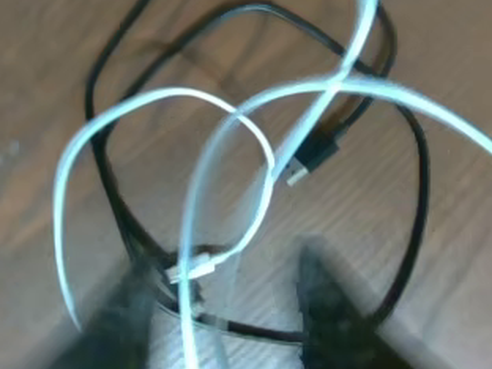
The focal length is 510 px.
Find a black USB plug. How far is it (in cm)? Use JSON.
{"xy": [317, 149], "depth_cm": 27.6}
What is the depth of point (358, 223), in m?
0.279
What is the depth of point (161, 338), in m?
0.272
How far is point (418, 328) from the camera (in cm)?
27.9
